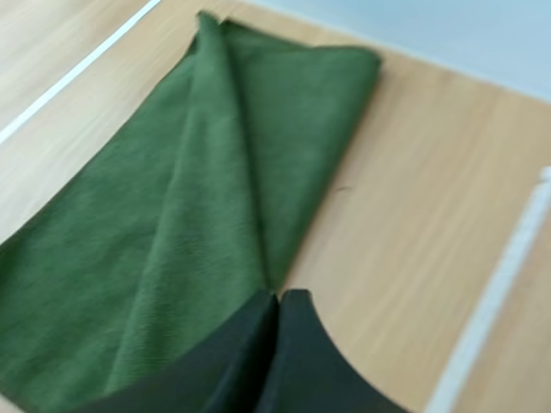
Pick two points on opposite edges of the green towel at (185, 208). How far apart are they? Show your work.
Physical size: about 35.1 cm
Opposite edges: (8, 397), (337, 47)
Size in the image = sqrt((337 - 8)^2 + (397 - 47)^2) = 480 px
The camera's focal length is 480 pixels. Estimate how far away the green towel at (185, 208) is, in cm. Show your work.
Depth = focal length * physical size / size in the image = 480 * 35.1 / 480 = 35.1 cm
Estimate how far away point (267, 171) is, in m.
0.371
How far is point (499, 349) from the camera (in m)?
0.287
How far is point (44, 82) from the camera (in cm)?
47.7
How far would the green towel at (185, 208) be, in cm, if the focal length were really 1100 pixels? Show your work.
Depth = focal length * physical size / size in the image = 1100 * 35.1 / 480 = 80.4 cm
